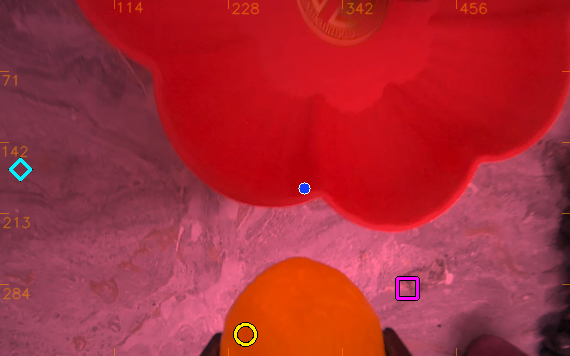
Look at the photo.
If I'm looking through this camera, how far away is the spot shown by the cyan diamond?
Close to 6.5 inches.
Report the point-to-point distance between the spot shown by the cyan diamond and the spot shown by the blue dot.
Best guess: 6.1 inches.
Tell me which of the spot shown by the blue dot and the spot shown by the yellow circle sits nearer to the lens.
The spot shown by the yellow circle is closest.
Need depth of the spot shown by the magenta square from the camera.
Somewhere near 8.1 inches.
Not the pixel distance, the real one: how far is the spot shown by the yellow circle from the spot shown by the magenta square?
About 6.6 inches.
